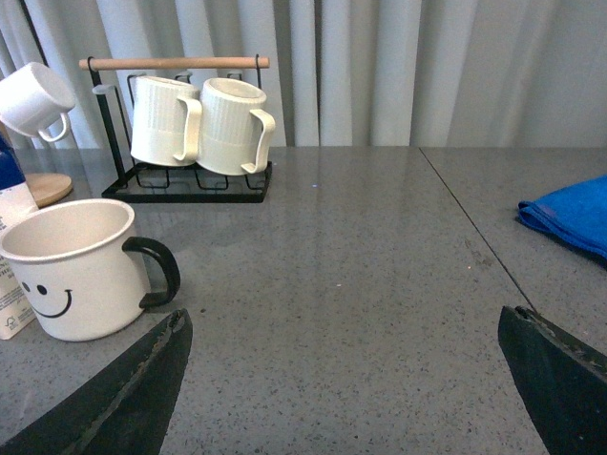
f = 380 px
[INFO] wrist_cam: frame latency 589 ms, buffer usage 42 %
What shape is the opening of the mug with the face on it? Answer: Its opening is round.
camera to the blue cloth near (x=571, y=217) distance pls Answer: 436 millimeters.
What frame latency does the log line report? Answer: 589 ms
What's the depth of the small white mug near (x=32, y=98) in this frame? Answer: 478 millimeters.
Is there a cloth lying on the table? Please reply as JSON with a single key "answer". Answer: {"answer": "yes"}
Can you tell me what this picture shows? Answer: A speckled gray tabletop holds several white mugs, some of them on a black rack with a wooden bar, with a blue cloth off to the right and dark gripper fingers at the bottom.
What depth does the camera see the spot at pixel (x=41, y=429) at? Answer: 60 millimeters.
